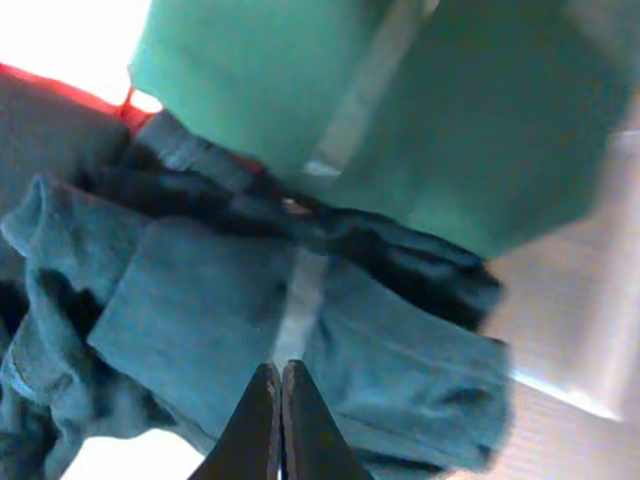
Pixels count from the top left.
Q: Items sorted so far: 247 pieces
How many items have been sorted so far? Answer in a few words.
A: 247 pieces
Q: The spot at pixel 508,330: how much farther than the dark garment at 259,307? (Unit: cm) Just the number.
A: 8.7
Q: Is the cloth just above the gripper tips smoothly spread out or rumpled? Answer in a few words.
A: Rumpled, with folds
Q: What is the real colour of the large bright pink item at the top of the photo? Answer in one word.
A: Green
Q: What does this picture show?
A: A blurry close-up of a dark teal cloth with a pale stripe, a green item above it, and dark gripper tips at the bottom edge.
Q: The green garment at 392,108 is how far from the camera? (Unit: cm) Just the number.
A: 15.7
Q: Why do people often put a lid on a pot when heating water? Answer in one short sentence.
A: A lid traps heat, so the water boils faster.
